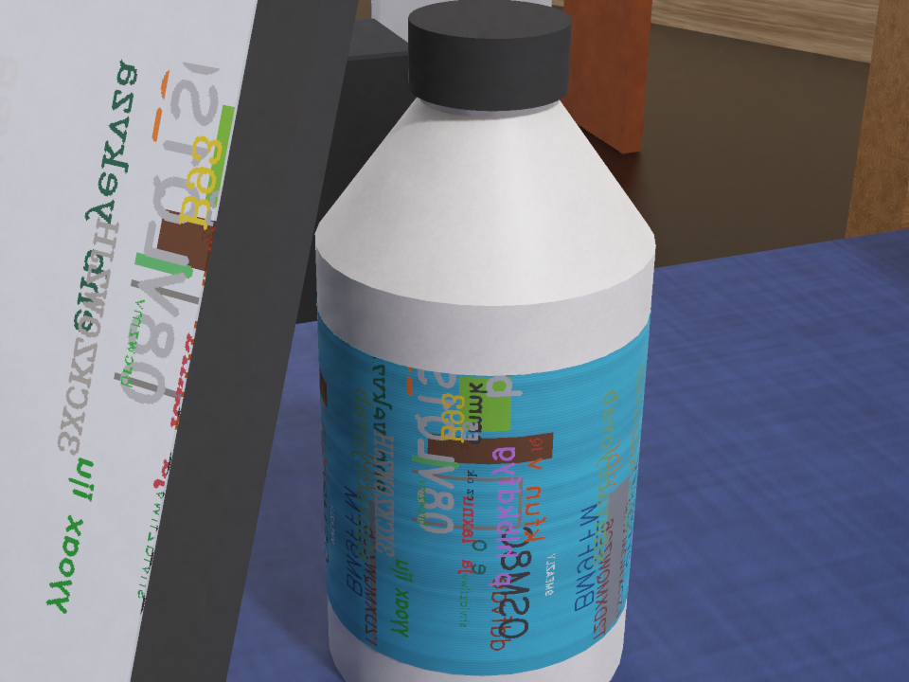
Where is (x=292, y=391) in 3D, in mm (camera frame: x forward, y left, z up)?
(423, 48, -15)

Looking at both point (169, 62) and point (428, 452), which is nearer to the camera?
point (169, 62)

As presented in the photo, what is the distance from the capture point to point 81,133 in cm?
18.2

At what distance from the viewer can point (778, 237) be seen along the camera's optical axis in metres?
2.75

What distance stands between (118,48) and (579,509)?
135 mm

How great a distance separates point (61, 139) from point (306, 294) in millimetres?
1584

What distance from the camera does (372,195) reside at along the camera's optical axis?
263mm

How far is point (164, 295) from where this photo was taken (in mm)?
177

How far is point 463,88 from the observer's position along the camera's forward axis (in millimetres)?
251

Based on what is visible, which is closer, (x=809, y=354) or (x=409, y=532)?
(x=409, y=532)

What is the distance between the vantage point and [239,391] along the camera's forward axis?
172 mm

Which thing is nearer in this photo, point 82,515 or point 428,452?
point 82,515

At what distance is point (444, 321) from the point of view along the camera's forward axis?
9.90 inches

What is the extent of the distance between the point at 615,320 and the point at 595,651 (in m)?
0.08

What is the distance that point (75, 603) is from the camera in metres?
0.18

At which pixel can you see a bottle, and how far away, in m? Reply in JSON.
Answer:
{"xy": [482, 370], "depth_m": 0.255}

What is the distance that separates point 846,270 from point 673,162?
8.763 feet

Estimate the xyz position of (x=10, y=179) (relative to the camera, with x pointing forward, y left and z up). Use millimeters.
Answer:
(188, 59, 21)
